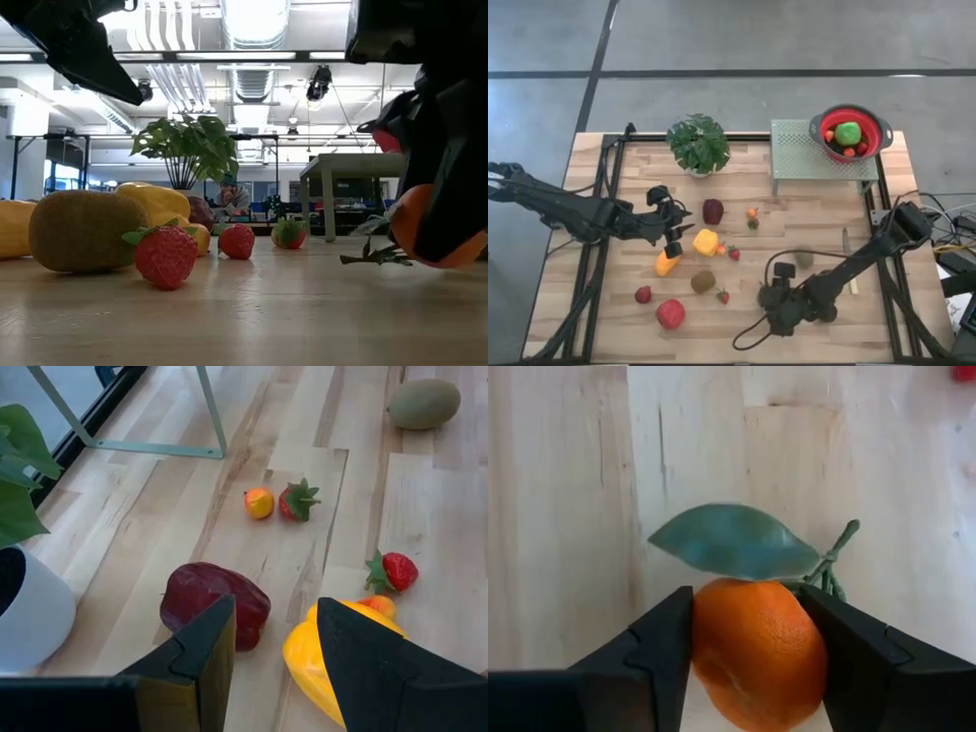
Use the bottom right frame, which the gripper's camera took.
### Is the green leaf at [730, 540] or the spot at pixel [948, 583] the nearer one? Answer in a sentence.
Depth-wise, of the green leaf at [730, 540] and the spot at pixel [948, 583], the nearer is the green leaf at [730, 540].

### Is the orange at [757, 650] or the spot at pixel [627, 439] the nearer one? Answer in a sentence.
Depth-wise, of the orange at [757, 650] and the spot at pixel [627, 439], the nearer is the orange at [757, 650].

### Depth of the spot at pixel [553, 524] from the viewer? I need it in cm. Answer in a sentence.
The camera is separated from the spot at pixel [553, 524] by 11.9cm.

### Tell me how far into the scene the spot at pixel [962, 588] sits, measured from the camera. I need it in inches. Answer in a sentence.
The camera is separated from the spot at pixel [962, 588] by 5.5in.

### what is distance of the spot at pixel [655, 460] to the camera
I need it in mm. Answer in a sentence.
The camera is separated from the spot at pixel [655, 460] by 127mm.

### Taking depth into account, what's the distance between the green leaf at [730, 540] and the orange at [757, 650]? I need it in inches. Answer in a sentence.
The distance from the green leaf at [730, 540] to the orange at [757, 650] is 1.3in.

